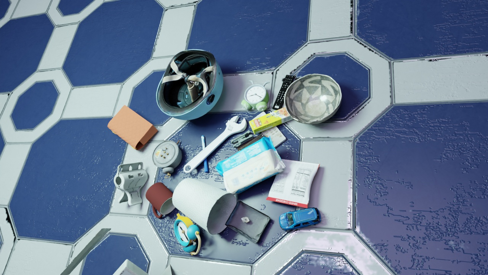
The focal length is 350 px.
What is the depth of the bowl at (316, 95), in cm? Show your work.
Opposite edges: (284, 98), (341, 98)
Real size parallel to the image plane: about 18.3 cm
Size in the image = 341 - 284 = 57 px
Distance = focal length * real size / size in the image = 350 * 18.3 / 57 = 112.4 cm
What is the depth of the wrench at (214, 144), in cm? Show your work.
Opposite edges: (183, 167), (245, 119)
Real size parallel to the image plane: about 27.0 cm
Size in the image = sqrt((245 - 183)^2 + (167 - 119)^2) = 78 px
Distance = focal length * real size / size in the image = 350 * 27.0 / 78 = 121.2 cm
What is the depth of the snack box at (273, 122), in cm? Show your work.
Opposite edges: (250, 127), (288, 112)
Real size parallel to the image plane: about 13.4 cm
Size in the image = sqrt((288 - 250)^2 + (127 - 112)^2) = 41 px
Distance = focal length * real size / size in the image = 350 * 13.4 / 41 = 114.4 cm
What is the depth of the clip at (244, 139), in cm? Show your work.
Opposite edges: (232, 145), (252, 133)
Real size parallel to the image plane: about 7.9 cm
Size in the image = sqrt((252 - 232)^2 + (145 - 133)^2) = 23 px
Distance = focal length * real size / size in the image = 350 * 7.9 / 23 = 120.2 cm
